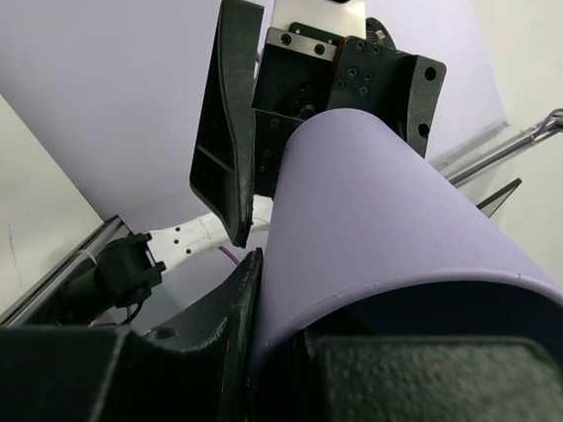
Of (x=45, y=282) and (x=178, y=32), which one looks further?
(x=178, y=32)

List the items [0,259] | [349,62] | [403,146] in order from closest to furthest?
[403,146], [349,62], [0,259]

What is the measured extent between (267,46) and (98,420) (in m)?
0.22

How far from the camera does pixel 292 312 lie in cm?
7.8

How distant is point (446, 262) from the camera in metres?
0.07

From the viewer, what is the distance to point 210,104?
20.7cm

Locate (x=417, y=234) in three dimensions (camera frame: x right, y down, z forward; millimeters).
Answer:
(29, 5, 81)

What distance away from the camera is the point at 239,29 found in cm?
18.8

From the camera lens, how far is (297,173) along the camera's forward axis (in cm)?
14.0

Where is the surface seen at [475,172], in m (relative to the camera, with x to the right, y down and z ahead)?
(0.422, -0.083, 0.830)

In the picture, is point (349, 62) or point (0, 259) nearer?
point (349, 62)

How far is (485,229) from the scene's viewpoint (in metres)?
0.09

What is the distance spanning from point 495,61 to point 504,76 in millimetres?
43

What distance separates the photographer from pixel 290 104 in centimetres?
23.4

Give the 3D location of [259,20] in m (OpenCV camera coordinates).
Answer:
(-0.011, -0.094, 0.190)

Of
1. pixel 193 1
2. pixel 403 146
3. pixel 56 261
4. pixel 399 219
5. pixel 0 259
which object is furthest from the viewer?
pixel 193 1

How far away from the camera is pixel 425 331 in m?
0.13

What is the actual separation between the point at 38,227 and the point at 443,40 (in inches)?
32.77

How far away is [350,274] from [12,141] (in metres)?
0.75

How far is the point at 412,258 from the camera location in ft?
0.24

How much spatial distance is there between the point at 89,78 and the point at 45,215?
28.2cm

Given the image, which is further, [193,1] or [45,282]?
[193,1]

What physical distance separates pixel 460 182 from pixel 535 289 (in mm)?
848
